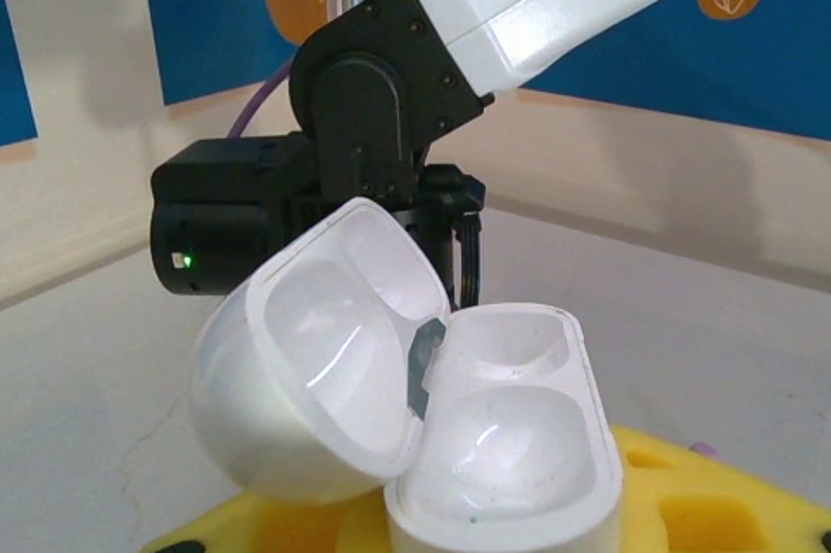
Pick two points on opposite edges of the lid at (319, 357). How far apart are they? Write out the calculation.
Physical span ≈ 2.2 cm
Endpoints: (256, 273), (404, 471)
Span in pixels = √((404 - 256)² + (471 - 273)²) = 247 px
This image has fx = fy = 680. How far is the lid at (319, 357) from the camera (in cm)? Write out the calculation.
Distance from the camera = focal length × physical span / span in pixels = 680 × 2.2 / 247 = 6.1 cm
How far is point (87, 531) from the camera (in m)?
0.367
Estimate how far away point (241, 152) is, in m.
0.291
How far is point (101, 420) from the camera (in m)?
0.446
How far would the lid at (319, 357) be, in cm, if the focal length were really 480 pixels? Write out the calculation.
Distance from the camera = focal length × physical span / span in pixels = 480 × 2.2 / 247 = 4.3 cm
